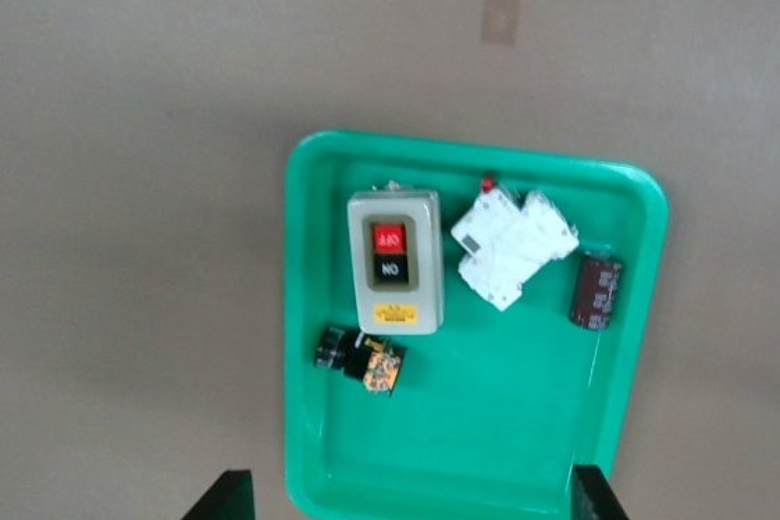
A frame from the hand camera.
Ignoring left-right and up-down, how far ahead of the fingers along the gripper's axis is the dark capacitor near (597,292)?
Close to 21.6 cm.
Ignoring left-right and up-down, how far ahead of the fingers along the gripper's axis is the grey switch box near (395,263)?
Close to 20.0 cm.
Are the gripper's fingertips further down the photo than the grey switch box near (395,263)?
Yes.
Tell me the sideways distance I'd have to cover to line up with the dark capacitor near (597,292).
11.3 cm right, roughly.
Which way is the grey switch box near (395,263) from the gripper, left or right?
I'd say left.
